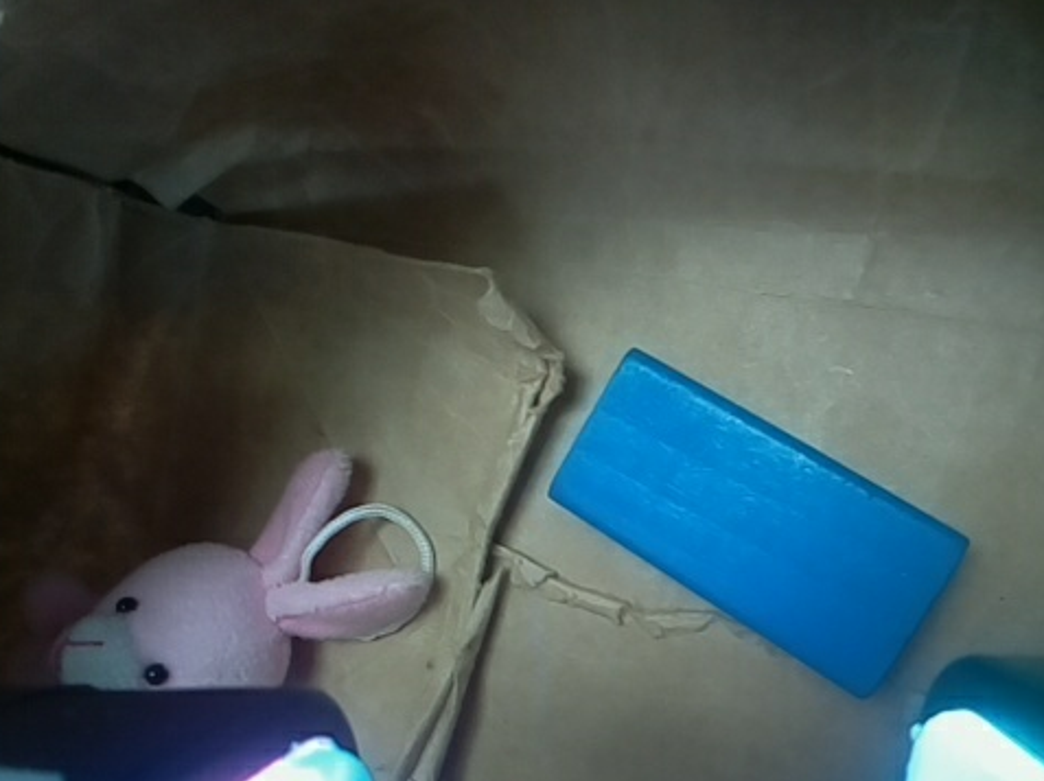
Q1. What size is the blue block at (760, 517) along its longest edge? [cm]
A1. 6.3

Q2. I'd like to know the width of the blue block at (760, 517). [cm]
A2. 3.0

